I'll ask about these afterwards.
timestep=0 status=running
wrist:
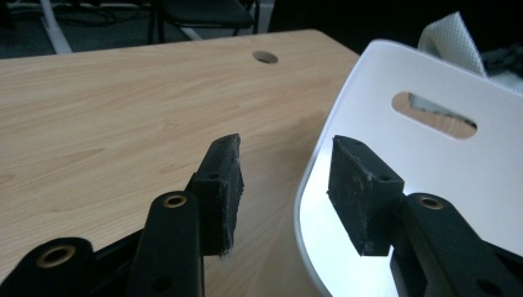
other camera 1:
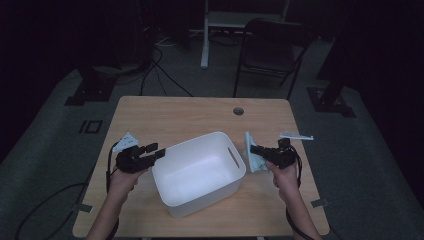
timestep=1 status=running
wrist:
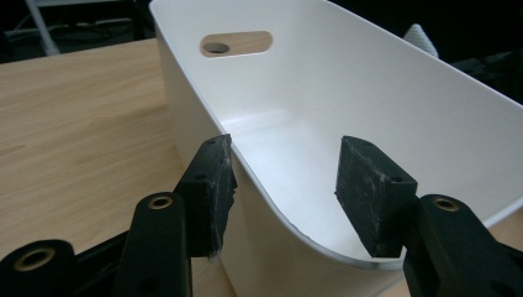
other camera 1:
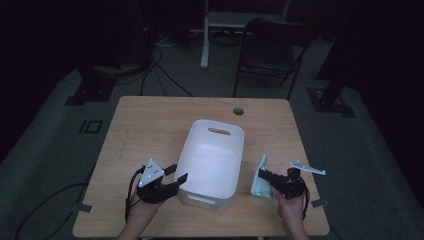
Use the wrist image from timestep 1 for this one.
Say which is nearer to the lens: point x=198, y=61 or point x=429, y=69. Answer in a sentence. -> Of point x=198, y=61 and point x=429, y=69, the camera is closer to point x=429, y=69.
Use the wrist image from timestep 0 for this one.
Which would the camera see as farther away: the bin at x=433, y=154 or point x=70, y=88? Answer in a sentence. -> Between the bin at x=433, y=154 and point x=70, y=88, the more distant from the lens is point x=70, y=88.
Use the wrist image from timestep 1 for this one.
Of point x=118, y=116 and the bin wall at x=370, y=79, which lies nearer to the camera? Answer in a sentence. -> Of point x=118, y=116 and the bin wall at x=370, y=79, the shallower in depth is the bin wall at x=370, y=79.
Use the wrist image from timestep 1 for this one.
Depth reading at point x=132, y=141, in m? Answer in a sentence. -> Relative to the camera, point x=132, y=141 sits at a depth of 0.305m.
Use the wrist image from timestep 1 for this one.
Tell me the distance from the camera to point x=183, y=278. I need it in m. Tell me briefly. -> The z-distance from the camera to point x=183, y=278 is 0.049m.
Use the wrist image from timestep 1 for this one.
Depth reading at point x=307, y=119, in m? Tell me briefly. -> Measured from the camera, point x=307, y=119 is 0.339m away.
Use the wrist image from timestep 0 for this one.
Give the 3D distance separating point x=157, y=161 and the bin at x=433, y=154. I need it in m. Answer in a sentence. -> The distance of point x=157, y=161 from the bin at x=433, y=154 is about 0.286m.
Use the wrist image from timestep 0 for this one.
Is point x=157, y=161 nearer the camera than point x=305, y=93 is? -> yes
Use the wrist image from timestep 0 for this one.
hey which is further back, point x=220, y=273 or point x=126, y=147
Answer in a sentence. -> Between point x=220, y=273 and point x=126, y=147, the more distant from the lens is point x=126, y=147.
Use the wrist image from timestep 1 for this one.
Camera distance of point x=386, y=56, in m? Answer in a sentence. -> Relative to the camera, point x=386, y=56 sits at a depth of 0.244m.
